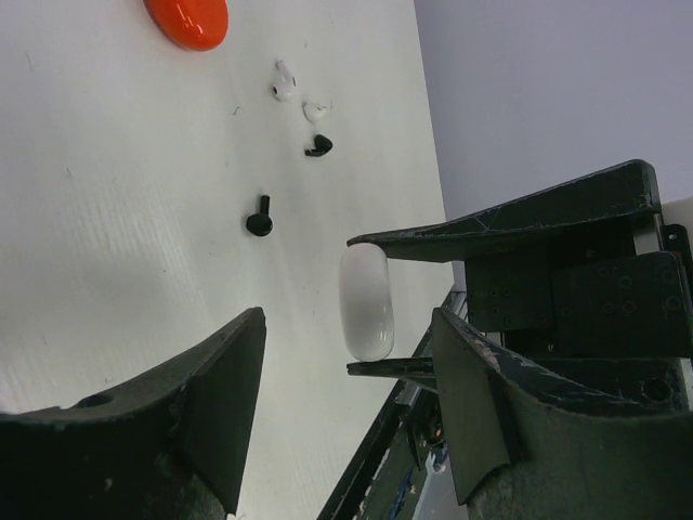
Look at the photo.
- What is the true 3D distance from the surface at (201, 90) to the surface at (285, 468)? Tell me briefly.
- 25.4 cm
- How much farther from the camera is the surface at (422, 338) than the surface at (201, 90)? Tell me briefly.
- Roughly 34.3 cm farther from the camera.
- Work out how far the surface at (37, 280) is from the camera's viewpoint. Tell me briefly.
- I'd say 16.2 cm.
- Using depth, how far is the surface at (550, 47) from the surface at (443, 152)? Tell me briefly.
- Approximately 23.3 cm.
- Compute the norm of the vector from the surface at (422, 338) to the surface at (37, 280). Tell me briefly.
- Around 49.1 cm.
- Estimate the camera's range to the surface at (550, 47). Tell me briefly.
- Looks like 66.1 cm.
